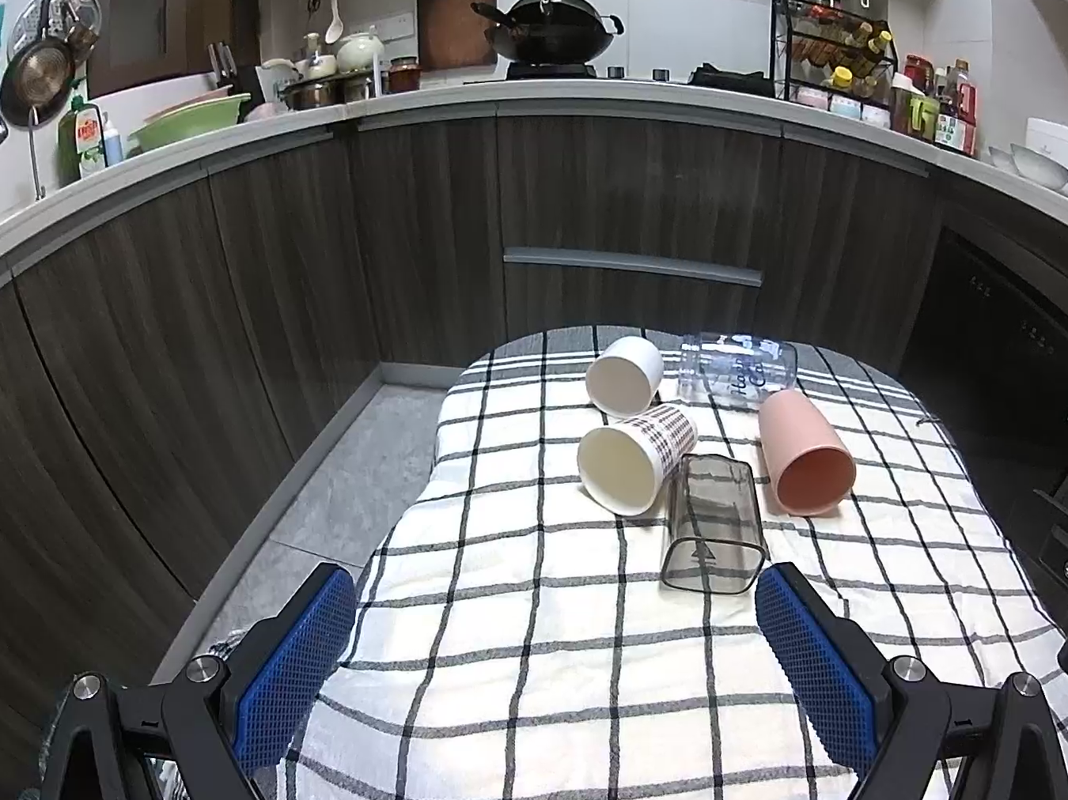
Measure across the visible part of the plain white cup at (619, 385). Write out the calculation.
Real size ≈ 8.4 cm
Edge pixels: (600, 409), (654, 344)
Apparent size = √((654 − 600)² + (409 − 344)²) = 85 px
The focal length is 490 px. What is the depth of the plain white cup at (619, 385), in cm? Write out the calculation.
Depth = focal length × real size / apparent size = 490 × 8.4 / 85 = 48.4 cm
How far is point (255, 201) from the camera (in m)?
0.728
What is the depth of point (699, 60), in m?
1.122
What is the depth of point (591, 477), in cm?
39.1
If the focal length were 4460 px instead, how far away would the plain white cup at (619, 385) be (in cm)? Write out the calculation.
Depth = focal length × real size / apparent size = 4460 × 8.4 / 85 = 440.8 cm
